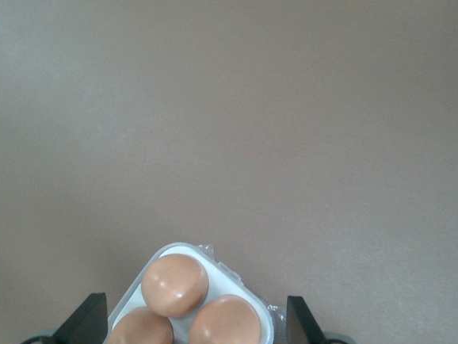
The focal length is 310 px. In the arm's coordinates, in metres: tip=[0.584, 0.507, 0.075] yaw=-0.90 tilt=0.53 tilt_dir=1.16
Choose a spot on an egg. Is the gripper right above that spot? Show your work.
Egg: pixel (226, 329)
Going straight down, the gripper lands at: (216, 302)
Gap right in the picture ≈ 0.008 m
Gap up in the picture ≈ -0.015 m
Picture right, in the arm's axes = (cos(yaw), sin(yaw)) = (cos(-0.90), sin(-0.90)) = (0.622, -0.783)
Picture up, in the arm's axes = (-sin(yaw), cos(yaw)) = (0.783, 0.622)
Move = gap right × picture right + gap up × picture up = 0.008 × (0.622, -0.783) + (-0.015) × (0.783, 0.622) = (-0.007, -0.016) m
Target = tip + move = (0.584, 0.507) + (-0.007, -0.016) = (0.577, 0.491) m
Length of the move = √((-0.007)² + (-0.016)²) = 0.017 m
Lined up (within 0.02 m)? 0.017 < 0.02, so yes
